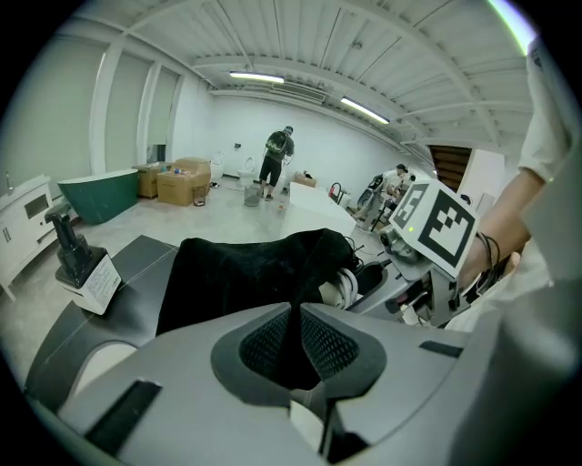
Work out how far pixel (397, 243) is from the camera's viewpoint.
0.14 m.
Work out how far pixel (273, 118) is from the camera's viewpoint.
3.13 m.
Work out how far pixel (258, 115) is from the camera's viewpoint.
3.06 m.
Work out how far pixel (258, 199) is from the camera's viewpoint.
2.41 m.
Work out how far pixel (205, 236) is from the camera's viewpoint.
1.42 m.
